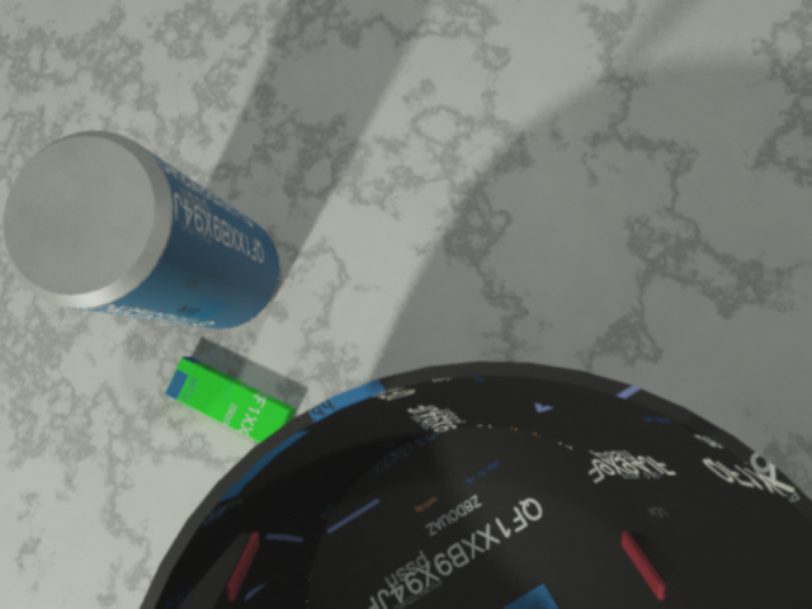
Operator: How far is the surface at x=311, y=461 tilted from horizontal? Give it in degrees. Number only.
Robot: 76
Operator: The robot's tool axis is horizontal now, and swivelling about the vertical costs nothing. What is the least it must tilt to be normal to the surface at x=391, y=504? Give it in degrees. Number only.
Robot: 90
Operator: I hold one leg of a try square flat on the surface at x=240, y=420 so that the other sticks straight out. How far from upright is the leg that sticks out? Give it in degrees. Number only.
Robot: 0
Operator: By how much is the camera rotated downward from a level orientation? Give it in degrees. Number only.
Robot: 81
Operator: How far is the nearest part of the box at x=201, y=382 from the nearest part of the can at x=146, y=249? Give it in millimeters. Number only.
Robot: 19
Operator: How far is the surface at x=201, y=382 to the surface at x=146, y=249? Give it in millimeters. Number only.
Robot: 126
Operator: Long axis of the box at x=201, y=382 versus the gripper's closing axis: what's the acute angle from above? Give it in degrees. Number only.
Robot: 25
